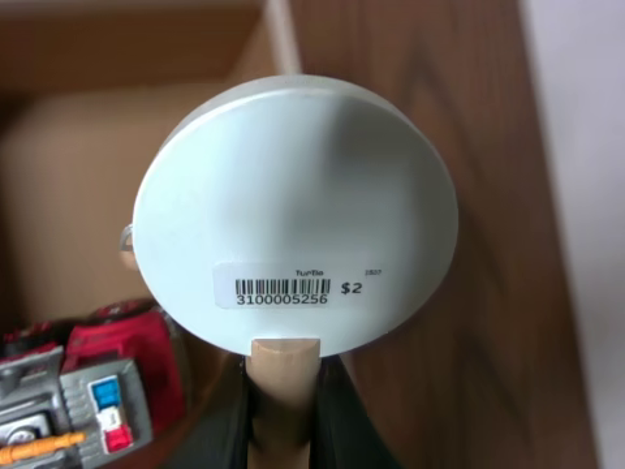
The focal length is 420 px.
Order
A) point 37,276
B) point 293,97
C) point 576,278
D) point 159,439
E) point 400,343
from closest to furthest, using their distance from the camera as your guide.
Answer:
1. point 293,97
2. point 159,439
3. point 37,276
4. point 400,343
5. point 576,278

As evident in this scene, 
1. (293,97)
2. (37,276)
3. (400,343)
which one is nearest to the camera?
(293,97)

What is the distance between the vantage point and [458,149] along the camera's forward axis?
1.013ft

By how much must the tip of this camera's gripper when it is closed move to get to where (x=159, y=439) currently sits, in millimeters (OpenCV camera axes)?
(-64, 62, 98)

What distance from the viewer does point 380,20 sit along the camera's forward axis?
28.5 centimetres

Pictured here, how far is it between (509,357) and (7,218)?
35.0cm

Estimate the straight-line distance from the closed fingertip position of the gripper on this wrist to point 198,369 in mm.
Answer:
170

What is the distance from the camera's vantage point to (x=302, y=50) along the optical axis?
26.6cm

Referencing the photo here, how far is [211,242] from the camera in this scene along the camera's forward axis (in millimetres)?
74

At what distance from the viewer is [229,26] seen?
174 millimetres

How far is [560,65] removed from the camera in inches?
12.32

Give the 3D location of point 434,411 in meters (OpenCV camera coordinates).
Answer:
(0.086, 0.126, 0.309)

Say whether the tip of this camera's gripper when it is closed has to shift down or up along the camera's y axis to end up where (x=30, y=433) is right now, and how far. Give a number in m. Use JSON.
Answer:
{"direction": "down", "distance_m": 0.042}

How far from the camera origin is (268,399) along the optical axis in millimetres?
83

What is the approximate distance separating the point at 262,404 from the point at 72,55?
0.167 meters

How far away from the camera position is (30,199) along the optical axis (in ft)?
0.700

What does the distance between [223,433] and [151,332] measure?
14.7cm

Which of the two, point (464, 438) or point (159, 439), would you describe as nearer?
point (159, 439)

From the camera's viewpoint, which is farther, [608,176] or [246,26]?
[608,176]

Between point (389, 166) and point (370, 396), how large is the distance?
253mm

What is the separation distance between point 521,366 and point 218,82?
303 millimetres

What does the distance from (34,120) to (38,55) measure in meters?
0.062

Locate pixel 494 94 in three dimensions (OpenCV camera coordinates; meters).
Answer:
(0.132, -0.103, 0.318)

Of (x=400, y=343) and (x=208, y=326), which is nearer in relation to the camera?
(x=208, y=326)

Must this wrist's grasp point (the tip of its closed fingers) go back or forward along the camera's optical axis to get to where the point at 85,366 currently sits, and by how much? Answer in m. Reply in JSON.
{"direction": "forward", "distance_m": 0.072}

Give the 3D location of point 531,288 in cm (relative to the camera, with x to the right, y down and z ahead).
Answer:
(16.9, 4.2, 33.9)

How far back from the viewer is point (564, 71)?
311 mm
